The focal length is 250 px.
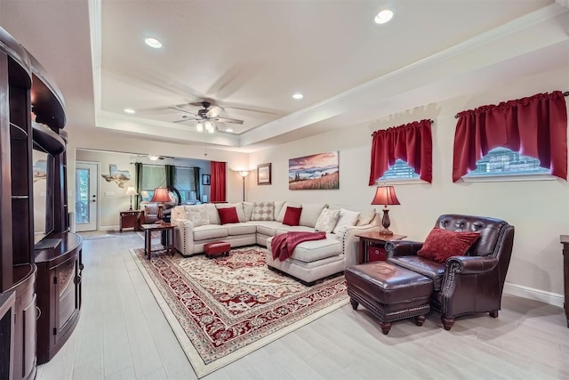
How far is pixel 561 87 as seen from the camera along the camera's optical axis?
8.51ft

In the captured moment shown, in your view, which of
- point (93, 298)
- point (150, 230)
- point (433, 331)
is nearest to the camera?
point (433, 331)

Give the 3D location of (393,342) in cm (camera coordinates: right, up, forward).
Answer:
(89, -125, 202)

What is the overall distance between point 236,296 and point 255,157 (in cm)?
516

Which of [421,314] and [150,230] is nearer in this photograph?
[421,314]

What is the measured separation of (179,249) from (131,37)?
3.56 metres

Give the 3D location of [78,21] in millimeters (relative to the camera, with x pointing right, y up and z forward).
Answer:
(-1585, 1294, 1894)

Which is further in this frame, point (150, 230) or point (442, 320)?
point (150, 230)

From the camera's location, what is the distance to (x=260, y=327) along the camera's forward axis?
2217 mm

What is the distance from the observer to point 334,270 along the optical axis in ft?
11.4

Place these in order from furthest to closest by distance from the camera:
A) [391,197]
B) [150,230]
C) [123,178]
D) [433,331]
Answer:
[123,178], [150,230], [391,197], [433,331]

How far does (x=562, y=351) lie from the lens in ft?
6.18

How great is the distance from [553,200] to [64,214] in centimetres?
534

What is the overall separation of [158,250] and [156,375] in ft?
12.5

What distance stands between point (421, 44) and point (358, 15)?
909 mm

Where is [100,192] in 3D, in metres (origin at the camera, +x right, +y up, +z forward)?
(-5.93, -0.09, 7.91)

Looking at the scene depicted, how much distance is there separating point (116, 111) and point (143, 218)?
398cm

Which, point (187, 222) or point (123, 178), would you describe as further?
point (123, 178)

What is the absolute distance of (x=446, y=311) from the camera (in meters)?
2.20

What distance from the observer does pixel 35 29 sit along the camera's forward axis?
1965mm

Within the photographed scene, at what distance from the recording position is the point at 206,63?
3.02 metres

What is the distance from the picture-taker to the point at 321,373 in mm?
1669

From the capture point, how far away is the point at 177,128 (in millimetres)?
5832
